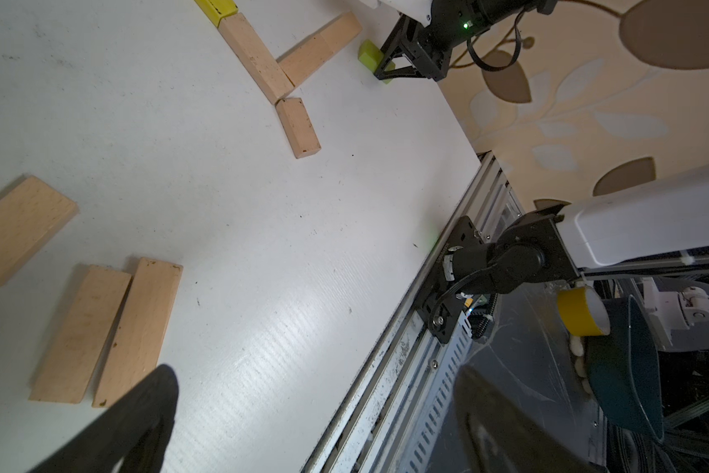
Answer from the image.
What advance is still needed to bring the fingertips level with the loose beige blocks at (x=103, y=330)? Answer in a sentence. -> The remaining forward travel before the fingers are even with the loose beige blocks at (x=103, y=330) is 67 millimeters.
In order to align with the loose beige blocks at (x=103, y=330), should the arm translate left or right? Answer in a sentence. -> The loose beige blocks at (x=103, y=330) lie to the gripper's left.
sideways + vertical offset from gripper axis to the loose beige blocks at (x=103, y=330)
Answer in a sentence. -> To line the gripper up with the loose beige blocks at (x=103, y=330) in its own frame, it should move 135 millimeters left and 50 millimeters down.
